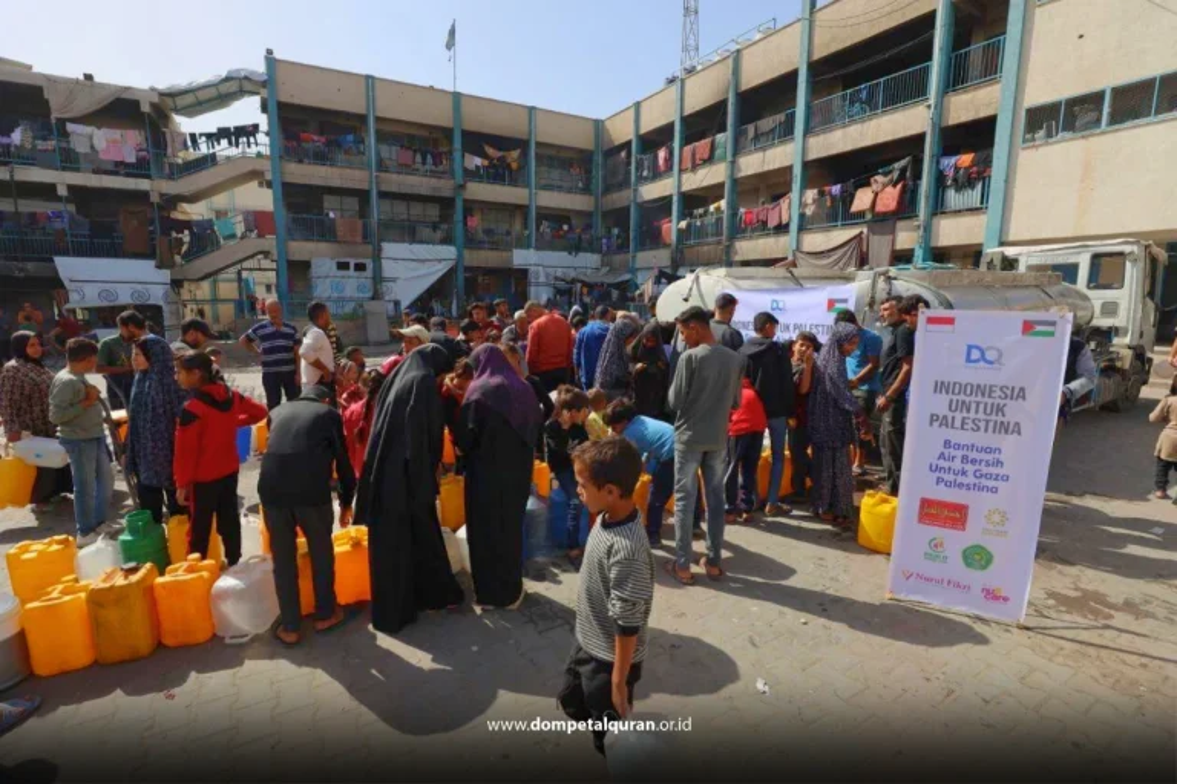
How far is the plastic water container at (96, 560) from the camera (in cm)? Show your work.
Edge pixels: (76, 569), (119, 546)
Actual span ≈ 31.2 cm
Span in pixels = √((119 - 76)² + (569 - 546)²) = 49 px
Focal length ≈ 590 px
Depth = focal length · actual span / span in pixels = 590 · 31.2 / 49 = 375.7 cm
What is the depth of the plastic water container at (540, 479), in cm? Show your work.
Edge pixels: (543, 461), (540, 497)
Actual span ≈ 32.0 cm
Span in pixels = √((543 - 540)² + (497 - 461)²) = 36 px
Depth = focal length · actual span / span in pixels = 590 · 32.0 / 36 = 524.4 cm
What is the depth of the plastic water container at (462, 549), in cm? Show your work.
Edge pixels: (461, 526), (466, 572)
Actual span ≈ 32.8 cm
Span in pixels = √((466 - 461)² + (572 - 526)²) = 46 px
Depth = focal length · actual span / span in pixels = 590 · 32.8 / 46 = 420.7 cm
